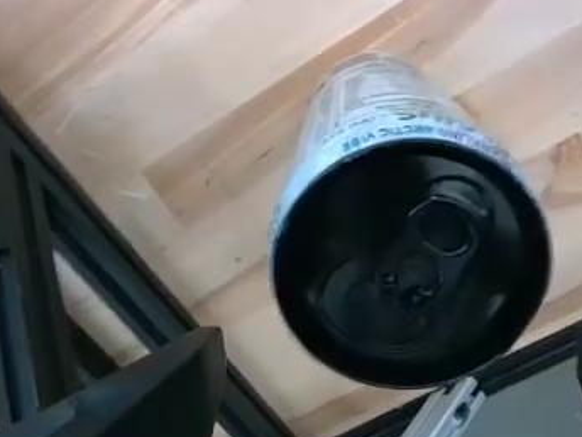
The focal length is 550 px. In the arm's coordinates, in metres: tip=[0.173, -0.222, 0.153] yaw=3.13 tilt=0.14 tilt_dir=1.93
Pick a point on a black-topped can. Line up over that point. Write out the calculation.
Black-topped can: at (410, 224)
Spot straight below the gripper: (403, 351)
Gap right in the picture ≈ 0.001 m
Gap up in the picture ≈ 0.026 m
Picture right, in the arm's axes = (cos(yaw), sin(yaw)) = (cos(3.13), sin(3.13)) = (-1.000, 0.012)
Picture up, in the arm's axes = (-sin(yaw), cos(yaw)) = (-0.012, -1.000)
Move = gap right × picture right + gap up × picture up = 0.001 × (-1.000, 0.012) + 0.026 × (-0.012, -1.000) = (-0.001, -0.026) m
Target = tip + move = (0.173, -0.222) + (-0.001, -0.026) = (0.172, -0.248) m
Length of the move = √((-0.001)² + (-0.026)²) = 0.026 m
Lined up already (within 0.02 m)? 0.026 ≥ 0.02, so no
